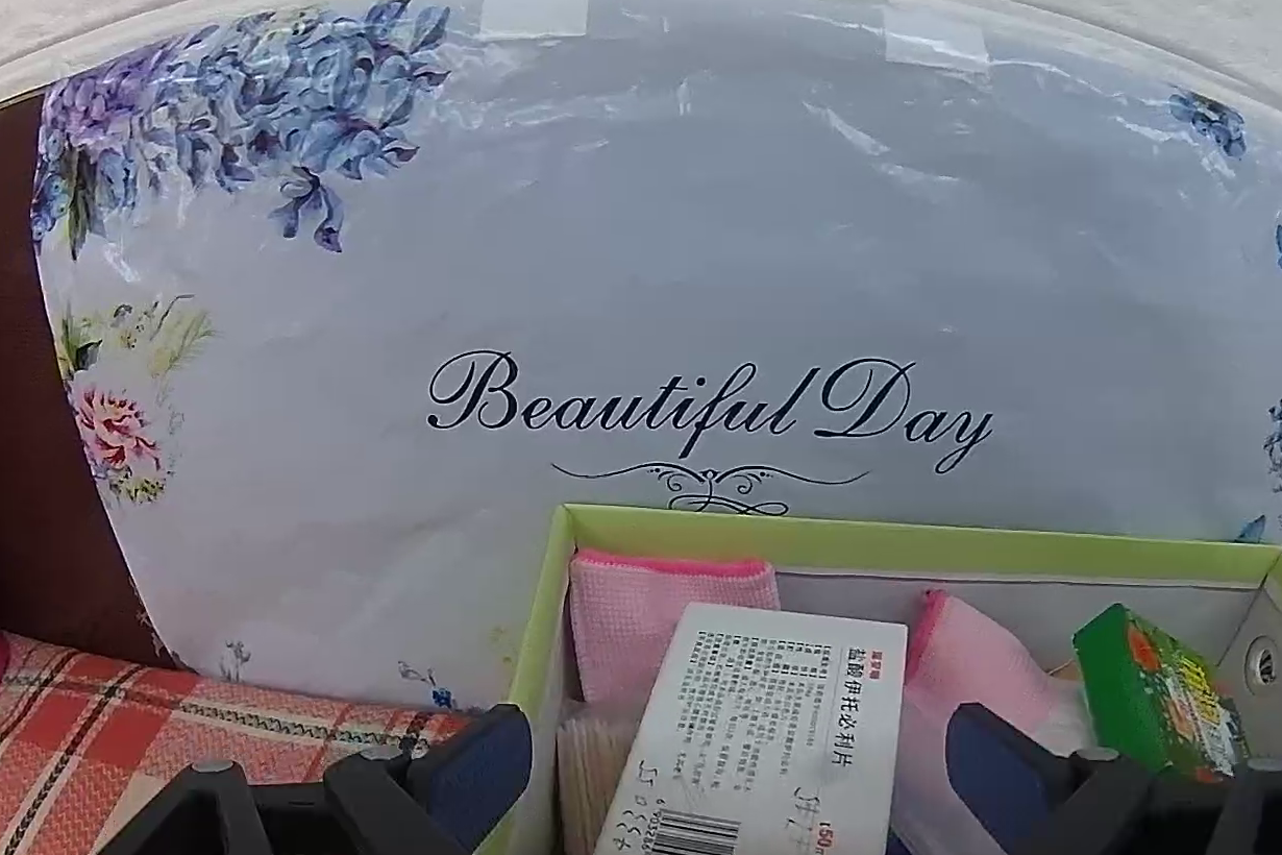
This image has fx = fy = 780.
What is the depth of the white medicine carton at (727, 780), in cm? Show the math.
Physical size: about 6.6 cm
Edges: (623, 770), (891, 798)
Size in pixels = sqrt((891 - 623)^2 + (798 - 770)^2) = 269 px
Distance from the camera = focal length * physical size / size in pixels = 780 * 6.6 / 269 = 19.1 cm
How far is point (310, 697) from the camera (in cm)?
28.6
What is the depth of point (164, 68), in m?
0.161
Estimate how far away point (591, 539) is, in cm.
24.6
